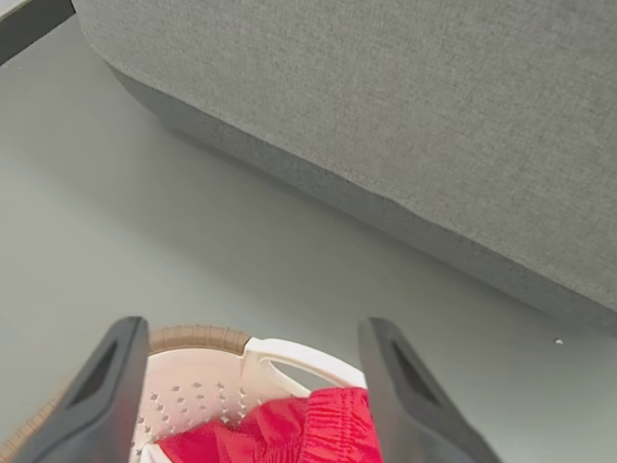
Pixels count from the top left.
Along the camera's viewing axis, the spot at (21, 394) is 401 millimeters out.
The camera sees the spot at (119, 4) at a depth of 399 millimeters.
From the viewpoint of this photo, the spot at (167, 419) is 309 millimeters away.
